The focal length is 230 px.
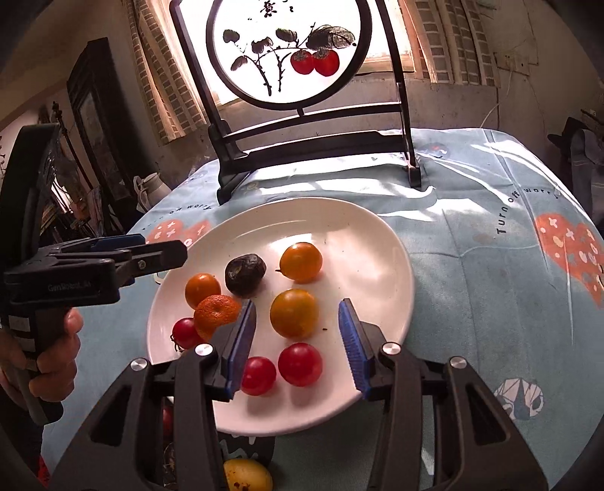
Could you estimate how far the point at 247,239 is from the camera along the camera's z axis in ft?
0.95

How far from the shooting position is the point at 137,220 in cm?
141.6

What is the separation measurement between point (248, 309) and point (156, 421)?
0.07 meters

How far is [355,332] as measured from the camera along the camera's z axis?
0.09m

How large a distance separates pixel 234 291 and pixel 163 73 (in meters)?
1.22

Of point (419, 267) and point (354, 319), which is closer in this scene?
point (354, 319)

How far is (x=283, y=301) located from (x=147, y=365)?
11.4 centimetres

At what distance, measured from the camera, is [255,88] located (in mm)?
342

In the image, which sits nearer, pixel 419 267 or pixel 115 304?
pixel 419 267

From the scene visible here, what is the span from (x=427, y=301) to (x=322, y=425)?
4.99 inches

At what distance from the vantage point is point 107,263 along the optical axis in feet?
0.25

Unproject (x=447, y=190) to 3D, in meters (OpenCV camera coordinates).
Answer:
(0.200, -0.075, 0.261)

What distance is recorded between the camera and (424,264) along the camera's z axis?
7.77 inches

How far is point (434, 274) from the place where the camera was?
185mm

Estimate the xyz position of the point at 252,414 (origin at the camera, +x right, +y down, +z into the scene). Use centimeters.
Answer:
(-3.3, 11.7, 12.9)

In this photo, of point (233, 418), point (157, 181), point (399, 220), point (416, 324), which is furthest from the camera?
point (157, 181)

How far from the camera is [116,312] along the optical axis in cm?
26.3

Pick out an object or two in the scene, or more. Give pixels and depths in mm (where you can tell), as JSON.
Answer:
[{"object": "big orange fruit", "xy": [293, 313], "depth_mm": 160}, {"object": "yellow fruit", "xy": [247, 474]}]
